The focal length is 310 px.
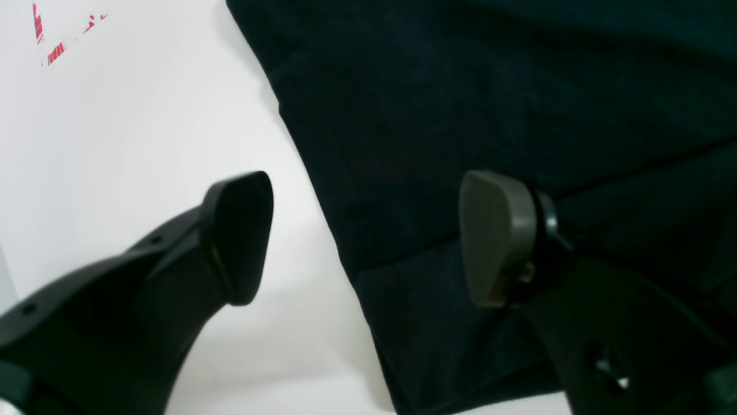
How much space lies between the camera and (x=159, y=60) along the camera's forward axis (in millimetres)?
197

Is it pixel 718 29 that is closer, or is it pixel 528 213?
pixel 528 213

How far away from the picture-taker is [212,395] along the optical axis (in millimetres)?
233

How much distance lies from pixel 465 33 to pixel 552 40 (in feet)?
0.123

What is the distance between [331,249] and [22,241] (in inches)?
12.34

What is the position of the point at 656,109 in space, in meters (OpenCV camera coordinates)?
(0.116, -0.042, 0.127)

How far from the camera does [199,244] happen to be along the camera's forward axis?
7.2 centimetres

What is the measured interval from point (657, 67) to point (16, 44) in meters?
0.418

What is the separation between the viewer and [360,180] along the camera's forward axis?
0.556ft

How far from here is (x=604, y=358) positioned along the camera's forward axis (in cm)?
6.3

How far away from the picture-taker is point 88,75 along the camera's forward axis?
0.715ft

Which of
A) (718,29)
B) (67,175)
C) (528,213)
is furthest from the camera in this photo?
(67,175)

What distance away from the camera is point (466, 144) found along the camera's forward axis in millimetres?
153

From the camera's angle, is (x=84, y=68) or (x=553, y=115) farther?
(x=84, y=68)

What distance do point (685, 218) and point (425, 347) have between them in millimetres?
130

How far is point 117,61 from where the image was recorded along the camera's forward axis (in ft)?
0.684

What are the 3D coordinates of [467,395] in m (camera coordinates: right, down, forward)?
(0.049, 0.097, 0.164)

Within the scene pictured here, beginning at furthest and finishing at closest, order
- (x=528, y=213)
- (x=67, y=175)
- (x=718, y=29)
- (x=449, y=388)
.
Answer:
(x=67, y=175), (x=449, y=388), (x=718, y=29), (x=528, y=213)

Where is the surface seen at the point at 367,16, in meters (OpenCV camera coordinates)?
(-0.004, -0.097, 0.156)

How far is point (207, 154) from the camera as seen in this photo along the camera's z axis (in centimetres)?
19.8

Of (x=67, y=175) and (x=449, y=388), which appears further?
(x=67, y=175)

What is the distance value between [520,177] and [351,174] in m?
0.085

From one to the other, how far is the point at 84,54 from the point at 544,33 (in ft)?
0.959
